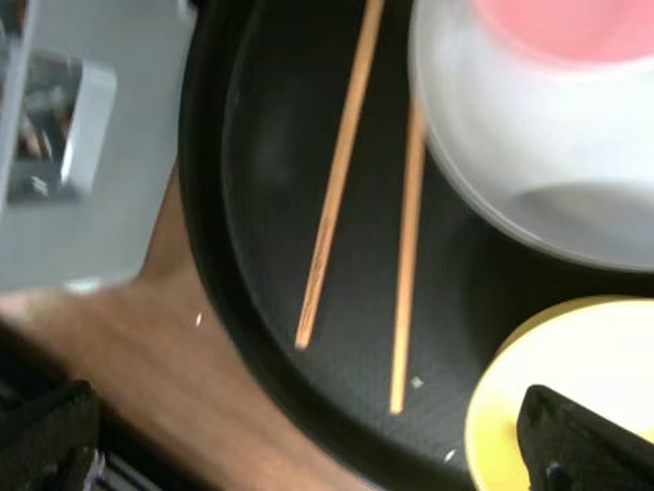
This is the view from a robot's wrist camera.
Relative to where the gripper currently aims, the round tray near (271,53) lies two centimetres to the left and seven centimetres up.
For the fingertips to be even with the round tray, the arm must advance eighteen centimetres.
